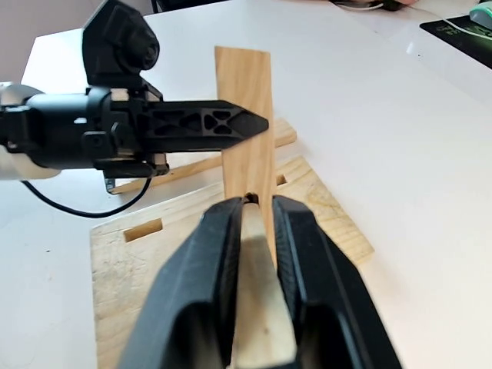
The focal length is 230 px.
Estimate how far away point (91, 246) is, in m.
0.217
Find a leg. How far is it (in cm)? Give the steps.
Pixel: (246, 101)
Endpoints: (222, 156), (273, 153)
Size in the image = sqrt((273 - 222)**2 + (156 - 153)**2) = 51 px
Actual size ~ 3.3 cm
Distance from the camera = focal length * actual size / size in the image = 230 * 3.3 / 51 = 14.9 cm
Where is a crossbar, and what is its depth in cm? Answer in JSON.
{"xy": [257, 308], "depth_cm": 7.0}
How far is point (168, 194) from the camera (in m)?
0.275
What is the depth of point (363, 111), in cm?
35.1
